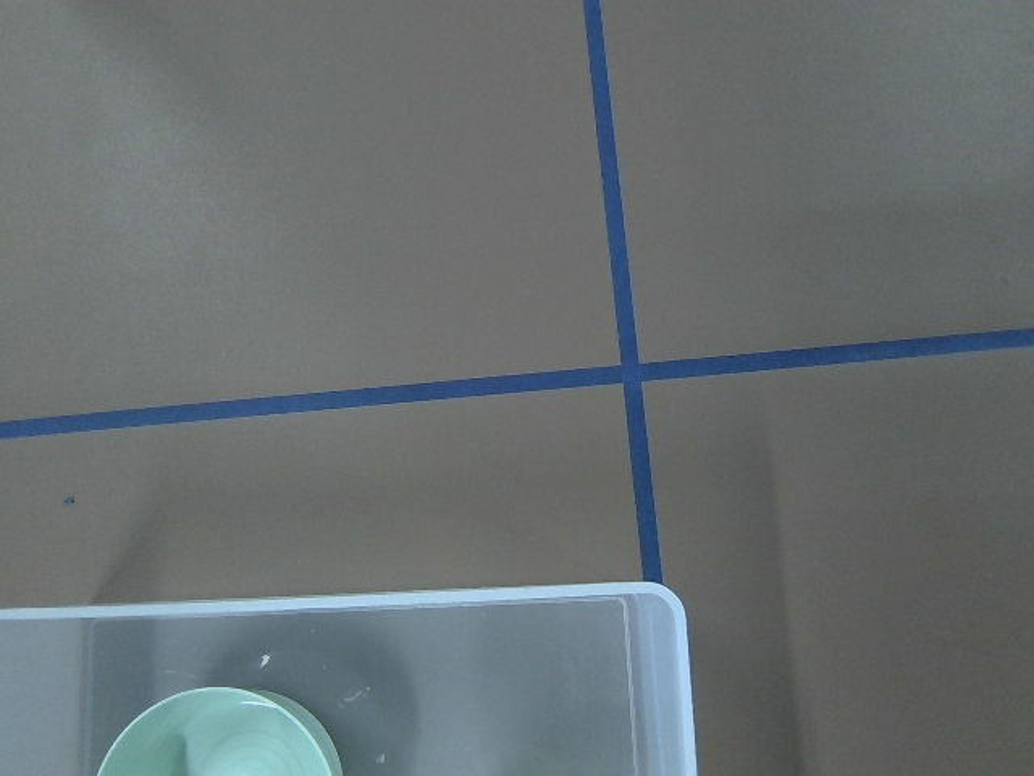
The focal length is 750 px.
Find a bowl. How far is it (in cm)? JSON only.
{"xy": [218, 738], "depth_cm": 39.3}
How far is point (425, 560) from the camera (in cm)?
40.1
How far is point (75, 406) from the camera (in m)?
0.428
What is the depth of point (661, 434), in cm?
40.3
